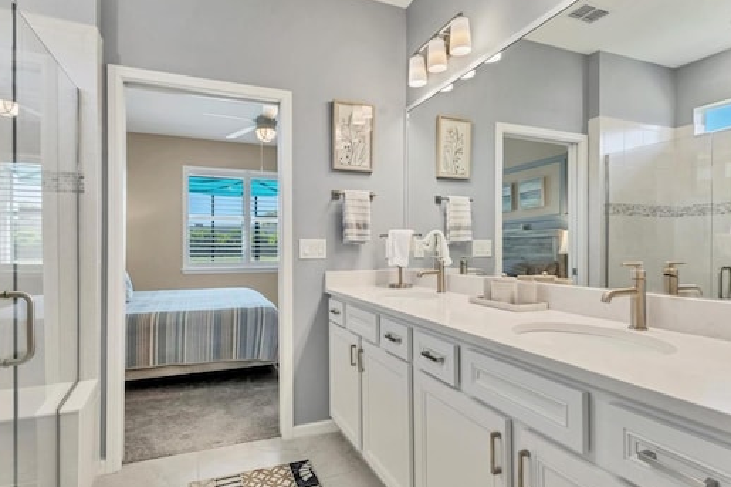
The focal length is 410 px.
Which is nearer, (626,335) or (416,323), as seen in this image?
(626,335)

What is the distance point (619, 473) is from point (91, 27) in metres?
2.68

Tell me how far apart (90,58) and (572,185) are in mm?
2294

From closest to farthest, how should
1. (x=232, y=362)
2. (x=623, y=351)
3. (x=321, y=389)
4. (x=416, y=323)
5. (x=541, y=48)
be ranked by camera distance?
1. (x=623, y=351)
2. (x=416, y=323)
3. (x=541, y=48)
4. (x=321, y=389)
5. (x=232, y=362)

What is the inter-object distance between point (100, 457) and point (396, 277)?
1884mm

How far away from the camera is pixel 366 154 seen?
2.64 meters

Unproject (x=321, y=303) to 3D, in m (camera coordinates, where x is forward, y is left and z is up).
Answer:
(2.53, 0.27, -0.37)

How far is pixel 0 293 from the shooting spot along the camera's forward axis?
1.45 metres

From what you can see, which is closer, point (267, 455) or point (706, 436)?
point (706, 436)

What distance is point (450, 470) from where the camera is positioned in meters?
1.28

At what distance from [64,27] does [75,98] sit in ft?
1.14

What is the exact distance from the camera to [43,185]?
1782mm

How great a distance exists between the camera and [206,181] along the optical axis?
5.68 metres

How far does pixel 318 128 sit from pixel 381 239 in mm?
796

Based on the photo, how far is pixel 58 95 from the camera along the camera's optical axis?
1901 mm

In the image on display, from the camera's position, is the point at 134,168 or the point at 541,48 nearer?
the point at 541,48

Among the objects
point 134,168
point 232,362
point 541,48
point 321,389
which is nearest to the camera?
point 541,48

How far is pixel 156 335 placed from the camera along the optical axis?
3241 mm

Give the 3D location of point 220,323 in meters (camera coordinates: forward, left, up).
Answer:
(3.44, 1.22, -0.67)

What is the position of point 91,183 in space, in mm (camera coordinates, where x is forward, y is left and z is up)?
(2052, 1367, 295)

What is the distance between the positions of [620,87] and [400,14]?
1.82 metres

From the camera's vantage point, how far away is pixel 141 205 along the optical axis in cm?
529

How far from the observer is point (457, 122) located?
7.67 ft
